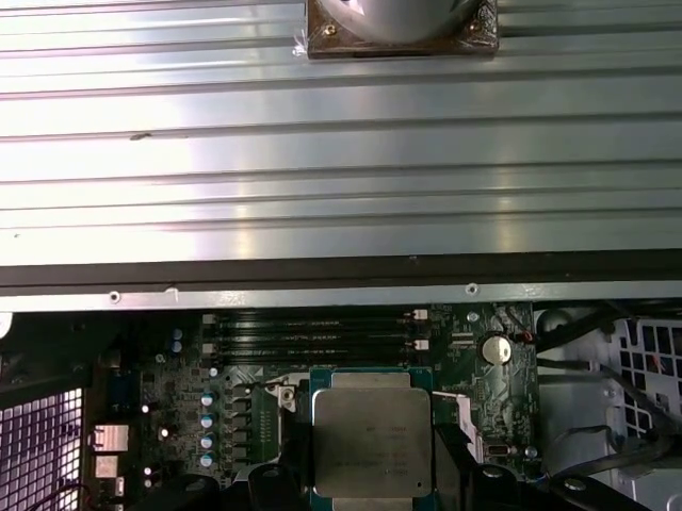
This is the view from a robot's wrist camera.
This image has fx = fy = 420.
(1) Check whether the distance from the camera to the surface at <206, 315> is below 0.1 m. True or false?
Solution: false
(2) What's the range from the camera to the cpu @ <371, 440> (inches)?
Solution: 5.5
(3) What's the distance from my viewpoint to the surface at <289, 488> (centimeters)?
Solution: 9.4
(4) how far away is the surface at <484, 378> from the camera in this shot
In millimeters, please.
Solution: 299
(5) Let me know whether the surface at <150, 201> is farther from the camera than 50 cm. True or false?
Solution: false
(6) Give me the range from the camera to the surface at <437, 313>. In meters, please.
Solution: 0.305
